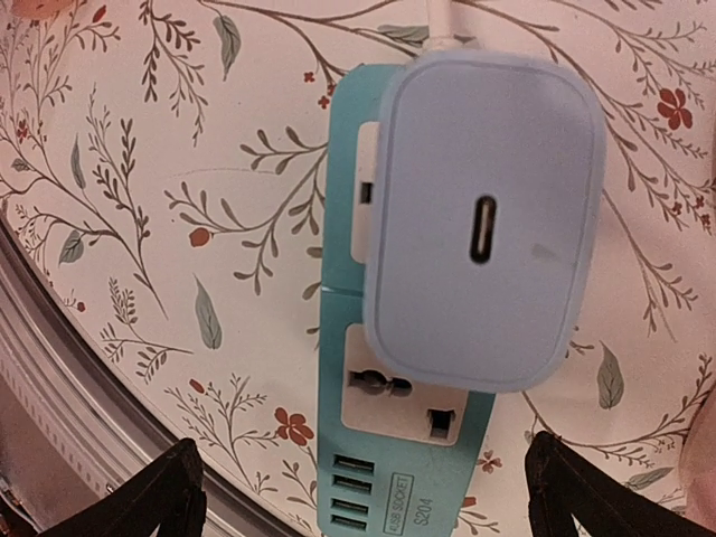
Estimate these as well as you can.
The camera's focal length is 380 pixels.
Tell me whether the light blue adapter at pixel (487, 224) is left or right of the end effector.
right
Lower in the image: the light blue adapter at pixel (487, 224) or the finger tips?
the finger tips
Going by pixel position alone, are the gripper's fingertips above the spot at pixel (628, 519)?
yes
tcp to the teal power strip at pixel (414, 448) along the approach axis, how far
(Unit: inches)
0.3 inches
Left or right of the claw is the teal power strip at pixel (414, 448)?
right
